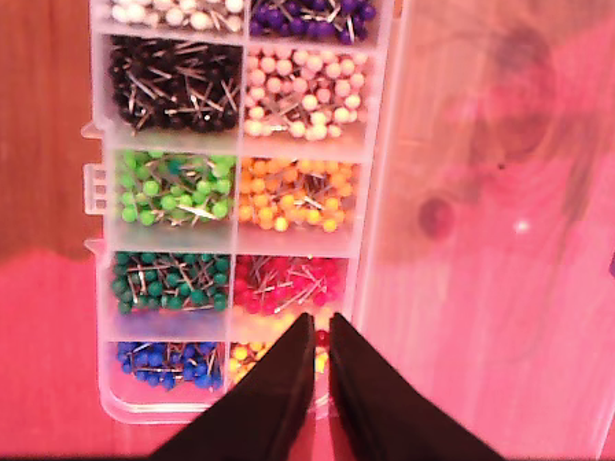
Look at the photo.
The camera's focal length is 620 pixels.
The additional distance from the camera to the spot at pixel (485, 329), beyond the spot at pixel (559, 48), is 3 centimetres.
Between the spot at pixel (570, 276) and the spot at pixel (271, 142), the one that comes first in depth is the spot at pixel (271, 142).
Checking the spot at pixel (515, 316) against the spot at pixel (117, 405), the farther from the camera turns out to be the spot at pixel (515, 316).
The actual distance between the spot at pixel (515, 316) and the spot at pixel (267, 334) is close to 8 centimetres.
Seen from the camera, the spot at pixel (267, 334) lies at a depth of 17 centimetres.
